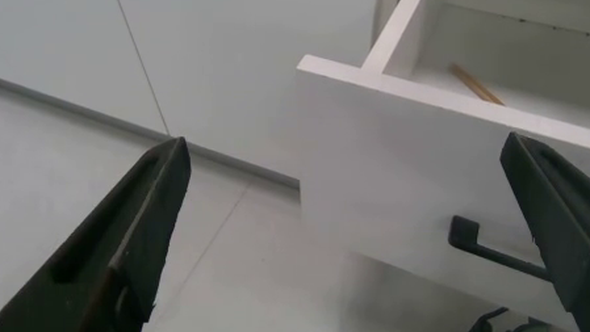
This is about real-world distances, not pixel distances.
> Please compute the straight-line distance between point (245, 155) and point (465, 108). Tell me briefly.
52.2 centimeters
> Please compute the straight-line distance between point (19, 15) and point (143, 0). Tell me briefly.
27.5 centimeters
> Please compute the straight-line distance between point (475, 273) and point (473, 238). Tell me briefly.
6.2 centimeters
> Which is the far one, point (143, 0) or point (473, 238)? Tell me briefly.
Point (143, 0) is the farther one.
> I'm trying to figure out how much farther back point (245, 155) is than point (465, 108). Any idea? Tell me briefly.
I'd say 48.8 centimeters.
